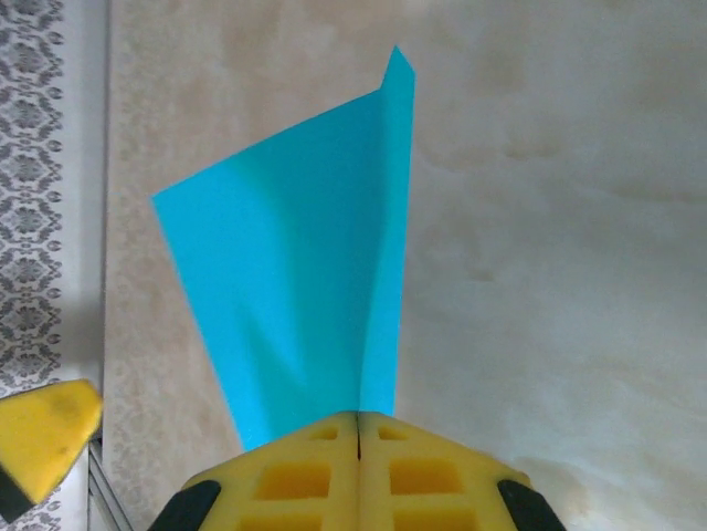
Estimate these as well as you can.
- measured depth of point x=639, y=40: 12.3 cm.
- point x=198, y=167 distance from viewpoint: 32.7 cm.
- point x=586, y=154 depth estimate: 13.4 cm.
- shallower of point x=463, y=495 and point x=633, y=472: Point x=463, y=495.
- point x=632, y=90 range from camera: 12.4 cm.
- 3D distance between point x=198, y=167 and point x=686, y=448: 32.1 cm.
